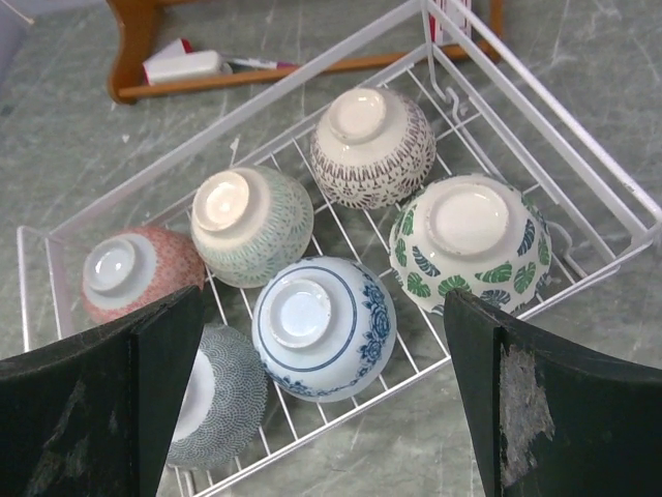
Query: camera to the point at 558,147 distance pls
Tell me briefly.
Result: It's about 26.8 centimeters away.
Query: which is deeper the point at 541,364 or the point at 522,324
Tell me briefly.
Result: the point at 522,324
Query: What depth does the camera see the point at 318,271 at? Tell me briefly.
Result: The point at 318,271 sits about 30.0 centimeters away.
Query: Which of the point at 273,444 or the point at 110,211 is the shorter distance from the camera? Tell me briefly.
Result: The point at 273,444, I think.
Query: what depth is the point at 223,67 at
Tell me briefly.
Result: It's 50.7 centimeters away.
